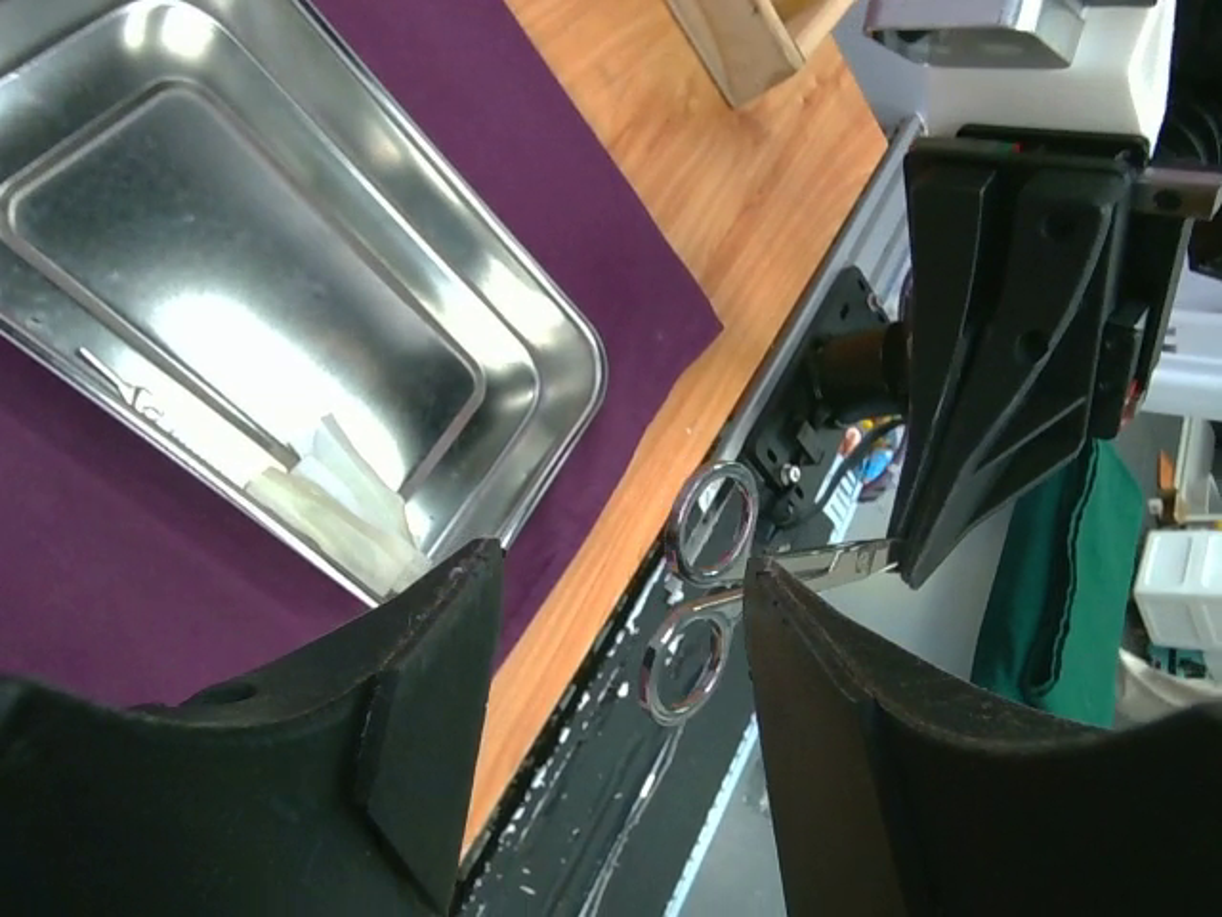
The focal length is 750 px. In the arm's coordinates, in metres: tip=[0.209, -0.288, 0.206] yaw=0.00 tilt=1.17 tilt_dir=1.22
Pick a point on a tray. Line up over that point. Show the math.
Tray: at (243, 256)
Going straight down, the gripper lands at: (344, 566)
Error right in the picture: about -0.041 m
Error up in the picture: about 0.119 m
Picture right, in the arm's axes = (cos(yaw), sin(yaw)) = (cos(0.00), sin(0.00)) = (1.000, 0.000)
Picture up, in the arm's axes = (-sin(yaw), cos(yaw)) = (0.000, 1.000)
Move = error right * picture right + error up * picture up = -0.041 * (1.000, 0.000) + 0.119 * (0.000, 1.000) = (-0.041, 0.119) m
Target = tip + move = (0.209, -0.288) + (-0.041, 0.119) = (0.168, -0.169) m
Length of the move = sqrt((-0.041)^2 + 0.119^2) = 0.126 m
Lined up to begin with (within 0.02 m)? 0.126 >= 0.02, so no
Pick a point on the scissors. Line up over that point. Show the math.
Scissors: at (825, 568)
Going straight down, the gripper lands at: (344, 566)
Error right in the picture: about 0.079 m
Error up in the picture: about 0.001 m
Picture right, in the arm's axes = (cos(yaw), sin(yaw)) = (cos(0.00), sin(0.00)) = (1.000, 0.000)
Picture up, in the arm's axes = (-sin(yaw), cos(yaw)) = (0.000, 1.000)
Move = error right * picture right + error up * picture up = 0.079 * (1.000, 0.000) + 0.001 * (0.000, 1.000) = (0.079, 0.001) m
Target = tip + move = (0.209, -0.288) + (0.079, 0.001) = (0.288, -0.287) m
Length of the move = sqrt(0.079^2 + 0.001^2) = 0.079 m
Lined up to begin with (within 0.02 m)? 0.079 >= 0.02, so no
